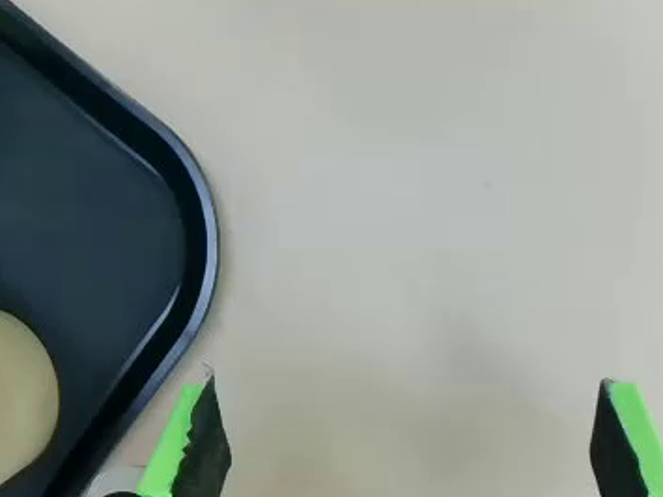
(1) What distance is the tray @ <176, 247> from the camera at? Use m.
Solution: 0.249 metres
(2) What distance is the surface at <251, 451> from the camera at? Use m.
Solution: 0.245 metres
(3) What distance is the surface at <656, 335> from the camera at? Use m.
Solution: 0.256 metres
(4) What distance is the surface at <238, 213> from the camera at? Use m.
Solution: 0.254 metres
